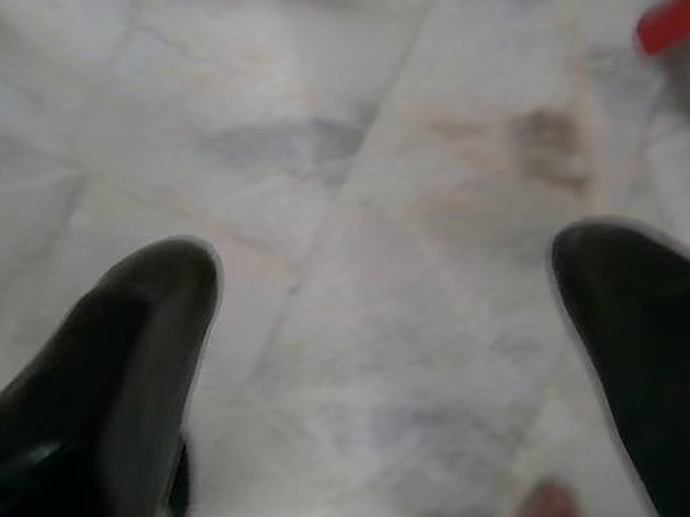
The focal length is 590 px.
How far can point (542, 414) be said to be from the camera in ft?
2.132

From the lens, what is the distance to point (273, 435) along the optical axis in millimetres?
600

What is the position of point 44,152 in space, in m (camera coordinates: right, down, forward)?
(-0.330, -0.116, 0.617)

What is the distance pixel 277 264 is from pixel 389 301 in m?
0.129

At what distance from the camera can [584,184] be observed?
28.14 inches

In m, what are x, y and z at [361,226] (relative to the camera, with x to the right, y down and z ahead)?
(0.018, -0.036, 0.654)

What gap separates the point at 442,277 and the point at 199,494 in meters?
0.348

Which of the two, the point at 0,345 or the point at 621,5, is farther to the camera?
the point at 621,5

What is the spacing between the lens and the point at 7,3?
637 mm

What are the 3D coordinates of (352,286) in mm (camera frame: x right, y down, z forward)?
(8, 30, 642)

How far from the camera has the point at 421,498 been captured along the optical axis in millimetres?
615

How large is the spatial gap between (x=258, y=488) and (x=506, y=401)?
28.3cm

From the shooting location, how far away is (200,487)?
22.88 inches

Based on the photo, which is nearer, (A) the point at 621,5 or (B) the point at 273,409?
(B) the point at 273,409

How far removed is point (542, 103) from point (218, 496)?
1.914 ft

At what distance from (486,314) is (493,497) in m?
0.196

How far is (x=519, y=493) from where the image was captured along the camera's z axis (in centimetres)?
63.2

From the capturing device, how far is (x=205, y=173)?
63.8cm

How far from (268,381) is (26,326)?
261 mm

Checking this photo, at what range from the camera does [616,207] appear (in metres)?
0.722
